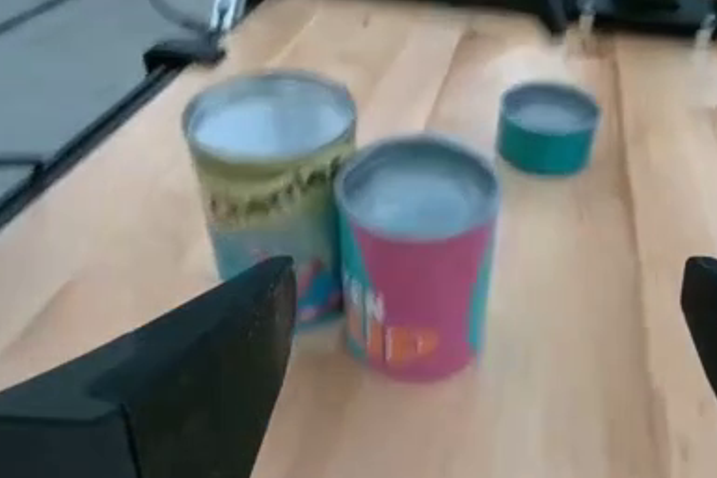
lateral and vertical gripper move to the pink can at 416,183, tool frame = Left: 20 millimeters / down: 29 millimeters
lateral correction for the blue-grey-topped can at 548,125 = Right
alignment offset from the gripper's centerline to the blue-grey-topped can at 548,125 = Right: 56 millimeters / down: 47 millimeters
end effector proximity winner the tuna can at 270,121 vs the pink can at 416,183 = The pink can
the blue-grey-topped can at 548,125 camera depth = 376 millimeters
